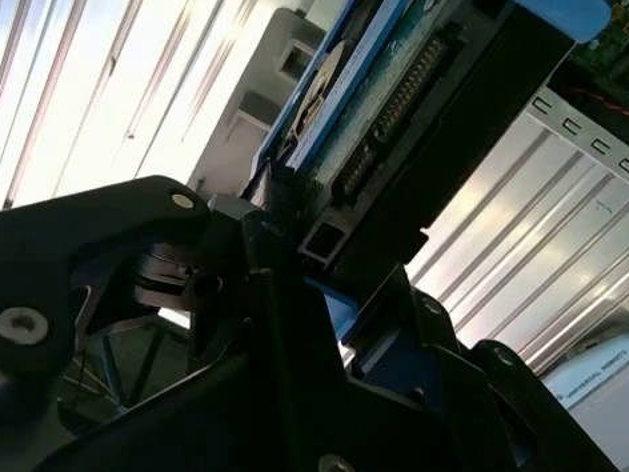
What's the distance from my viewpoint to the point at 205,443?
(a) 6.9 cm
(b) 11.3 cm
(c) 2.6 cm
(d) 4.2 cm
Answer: (a)
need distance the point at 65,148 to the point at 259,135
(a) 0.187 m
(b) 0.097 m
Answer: (a)
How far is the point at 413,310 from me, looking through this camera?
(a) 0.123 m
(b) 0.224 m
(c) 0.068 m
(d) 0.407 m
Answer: (a)
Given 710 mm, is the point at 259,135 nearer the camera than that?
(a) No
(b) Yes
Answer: (b)
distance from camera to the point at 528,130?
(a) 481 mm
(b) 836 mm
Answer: (a)
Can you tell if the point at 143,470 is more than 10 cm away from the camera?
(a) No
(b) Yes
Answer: (a)
